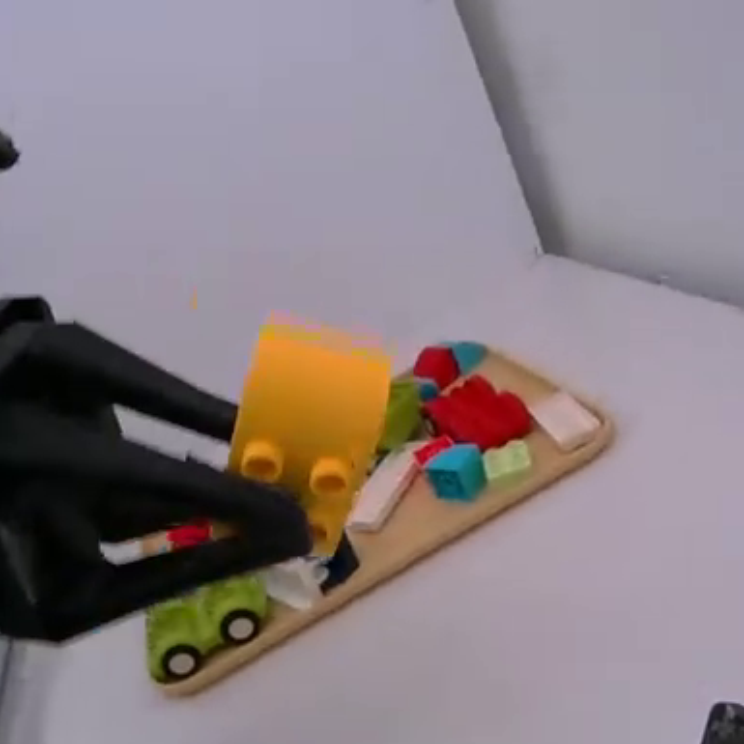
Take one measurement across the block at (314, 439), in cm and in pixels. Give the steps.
Actual size ≈ 3.2 cm
Endpoints: (239, 417), (374, 458)
Size in the image = √((374 - 239)² + (458 - 417)²) = 141 px
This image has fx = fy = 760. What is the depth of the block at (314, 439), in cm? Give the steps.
Distance = focal length · actual size / size in the image = 760 · 3.2 / 141 = 17.2 cm
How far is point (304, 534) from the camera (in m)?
0.18
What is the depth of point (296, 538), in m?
0.18
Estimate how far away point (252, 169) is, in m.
0.78
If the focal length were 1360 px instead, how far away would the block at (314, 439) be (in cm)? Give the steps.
Distance = focal length · actual size / size in the image = 1360 · 3.2 / 141 = 30.9 cm
